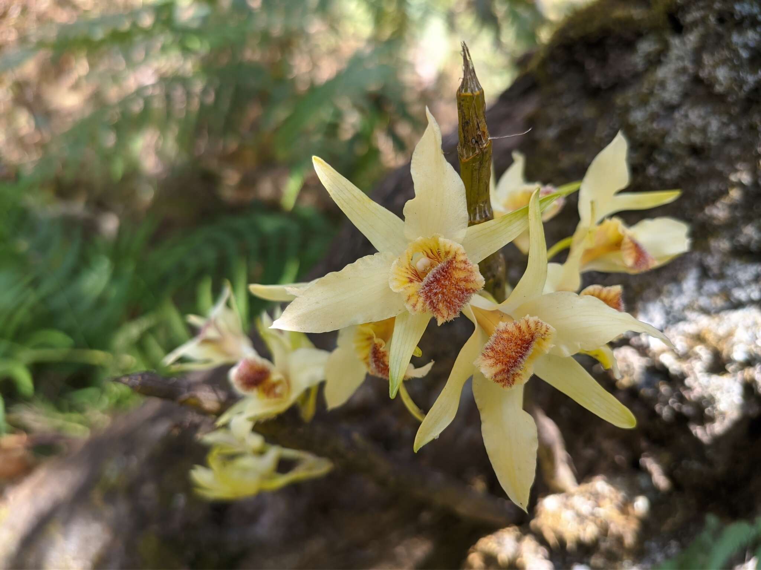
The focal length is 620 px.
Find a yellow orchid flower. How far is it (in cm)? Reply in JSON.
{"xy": [526, 355], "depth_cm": 11.5}
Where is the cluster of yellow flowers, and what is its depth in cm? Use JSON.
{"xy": [451, 291], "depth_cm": 11.1}
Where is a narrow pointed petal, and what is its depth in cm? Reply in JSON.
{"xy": [583, 321], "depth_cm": 11.3}
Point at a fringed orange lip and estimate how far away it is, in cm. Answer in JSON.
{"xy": [435, 277], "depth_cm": 10.9}
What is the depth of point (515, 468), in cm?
11.8
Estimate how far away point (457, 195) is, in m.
0.110
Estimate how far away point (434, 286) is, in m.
0.109
